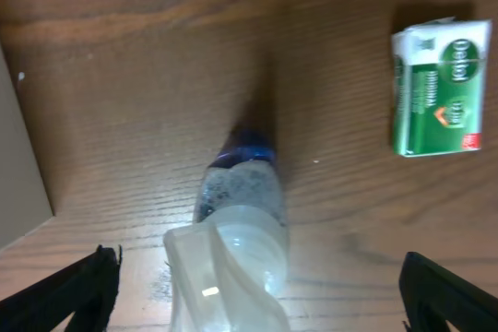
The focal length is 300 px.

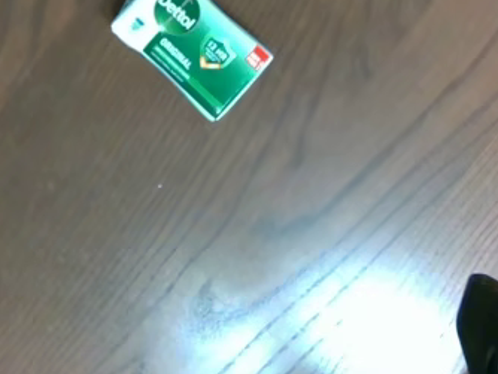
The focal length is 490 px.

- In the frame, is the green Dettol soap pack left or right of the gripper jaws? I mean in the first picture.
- right
